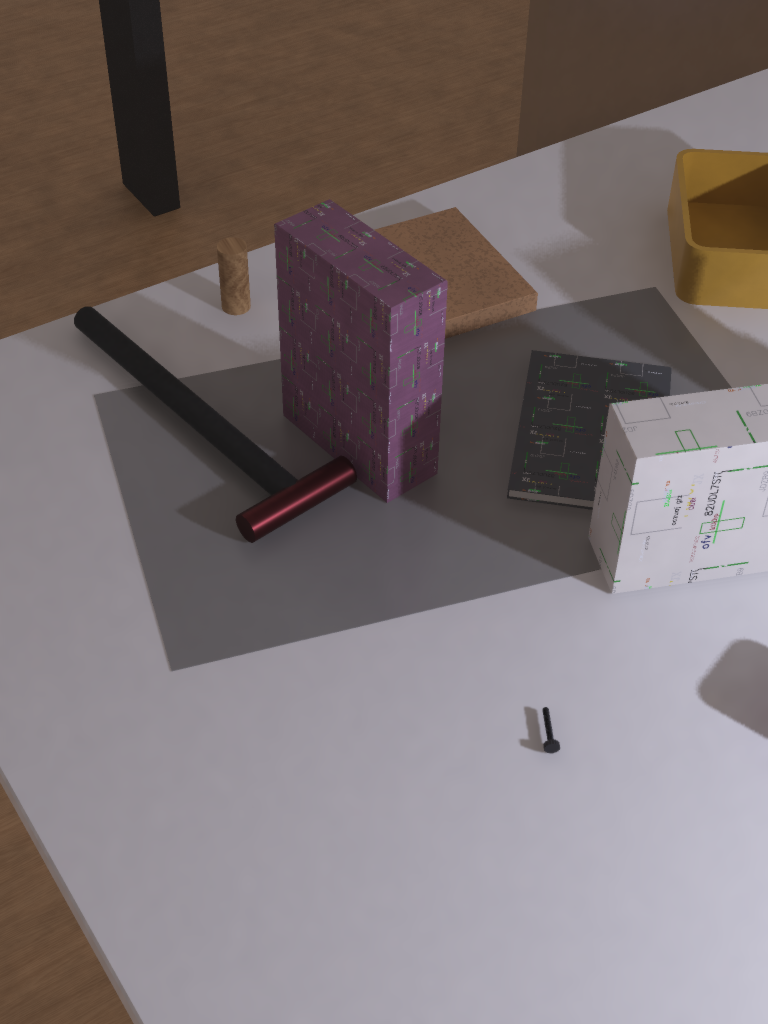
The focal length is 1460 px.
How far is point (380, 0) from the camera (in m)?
3.423
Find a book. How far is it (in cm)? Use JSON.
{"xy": [572, 423], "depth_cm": 130.9}
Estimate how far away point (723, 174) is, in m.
1.552
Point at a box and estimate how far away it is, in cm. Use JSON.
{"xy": [361, 346], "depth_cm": 116.3}
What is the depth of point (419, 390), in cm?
118.7
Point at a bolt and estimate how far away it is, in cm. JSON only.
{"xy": [550, 742], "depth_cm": 106.2}
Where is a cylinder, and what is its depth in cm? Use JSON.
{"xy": [234, 276], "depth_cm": 140.1}
